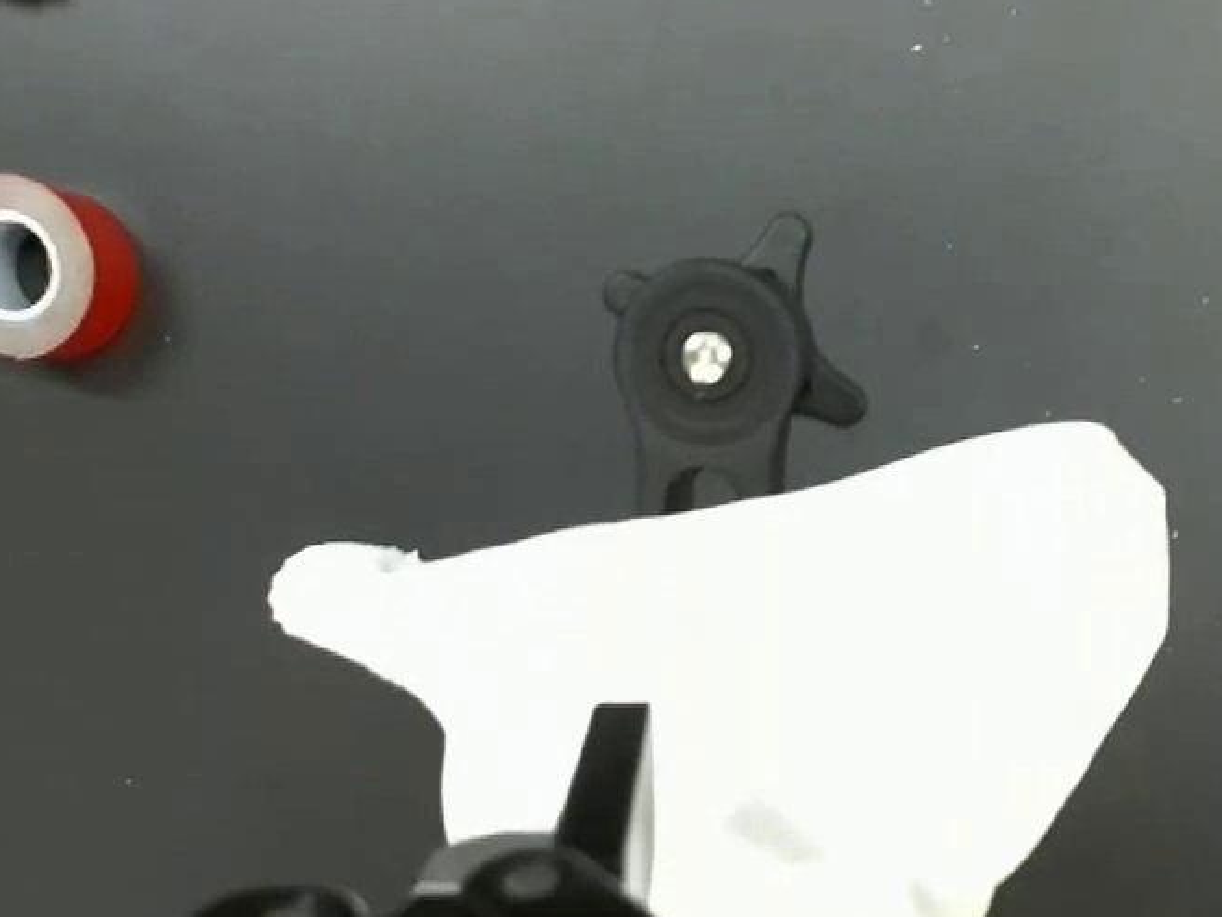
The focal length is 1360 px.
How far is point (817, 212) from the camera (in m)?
0.399
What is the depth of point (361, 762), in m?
0.444
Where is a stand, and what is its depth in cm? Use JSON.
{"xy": [665, 376], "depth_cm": 41.2}
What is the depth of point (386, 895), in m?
0.452
